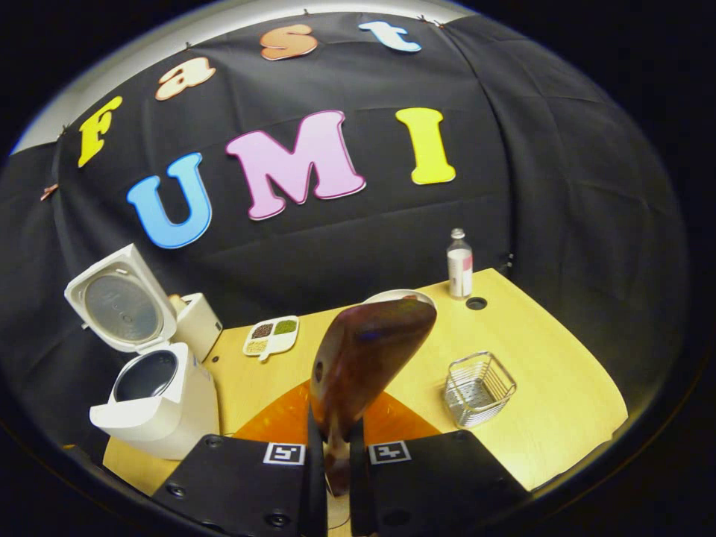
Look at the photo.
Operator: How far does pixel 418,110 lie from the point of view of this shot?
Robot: roughly 61.1 centimetres
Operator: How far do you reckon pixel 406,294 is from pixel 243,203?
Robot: roughly 55.7 centimetres
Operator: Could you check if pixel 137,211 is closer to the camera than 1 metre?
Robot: yes
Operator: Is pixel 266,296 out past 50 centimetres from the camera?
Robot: yes
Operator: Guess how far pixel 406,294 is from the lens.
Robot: roughly 63.2 centimetres
